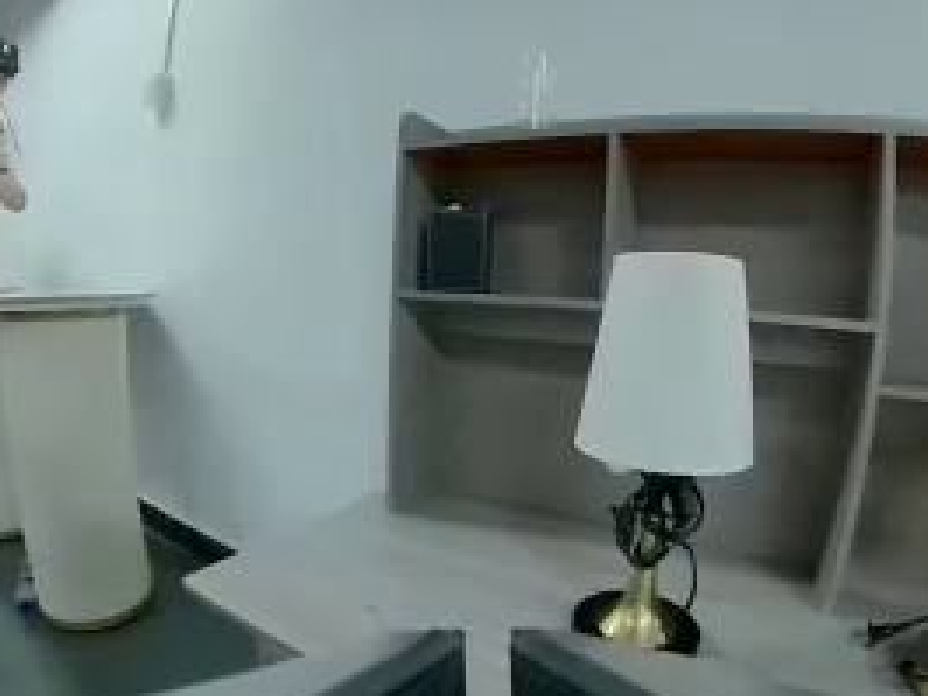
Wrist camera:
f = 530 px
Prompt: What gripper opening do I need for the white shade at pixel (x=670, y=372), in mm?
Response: 119mm

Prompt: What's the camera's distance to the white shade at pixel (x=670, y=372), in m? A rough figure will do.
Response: 0.38m

